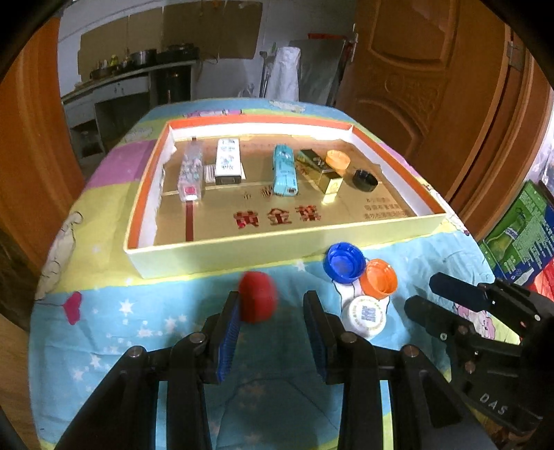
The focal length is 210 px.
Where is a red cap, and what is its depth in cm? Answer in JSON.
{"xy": [258, 300], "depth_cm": 11.8}
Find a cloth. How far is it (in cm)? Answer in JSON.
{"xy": [139, 325], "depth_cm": 10.6}
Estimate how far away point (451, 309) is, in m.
0.140
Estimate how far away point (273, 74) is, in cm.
111.2
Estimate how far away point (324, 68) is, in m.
1.128
